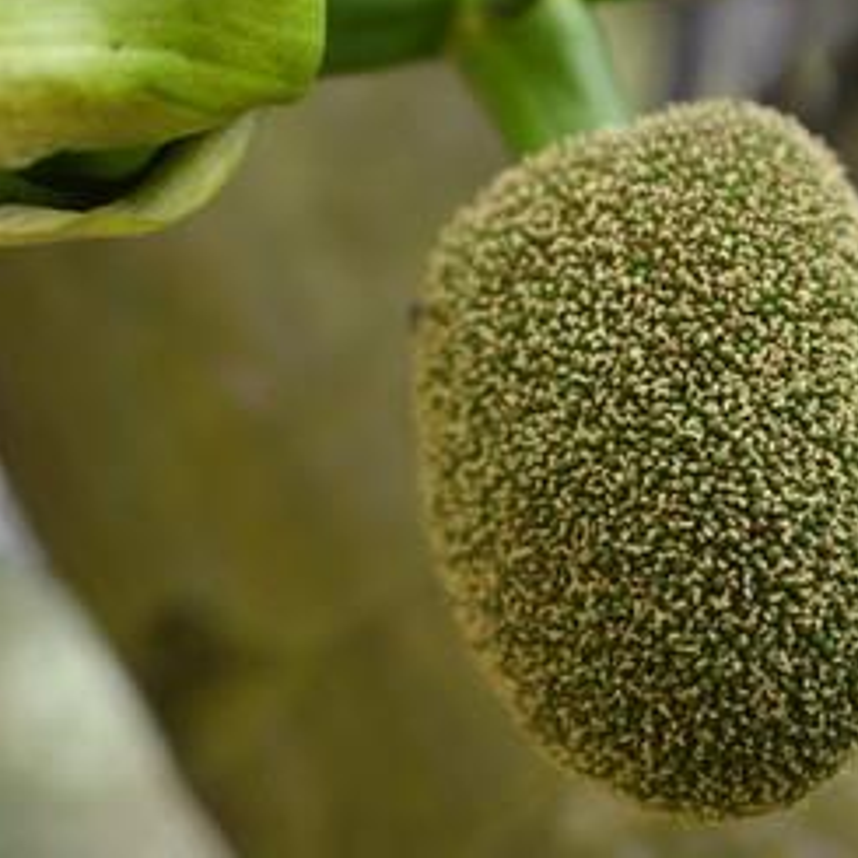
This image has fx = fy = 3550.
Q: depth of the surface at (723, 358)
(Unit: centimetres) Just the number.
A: 40.3
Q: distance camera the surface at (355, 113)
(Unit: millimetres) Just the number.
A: 628
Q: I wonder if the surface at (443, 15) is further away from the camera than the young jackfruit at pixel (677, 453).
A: Yes
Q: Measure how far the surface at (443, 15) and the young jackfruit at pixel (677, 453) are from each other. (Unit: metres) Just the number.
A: 0.093
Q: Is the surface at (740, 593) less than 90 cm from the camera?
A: Yes
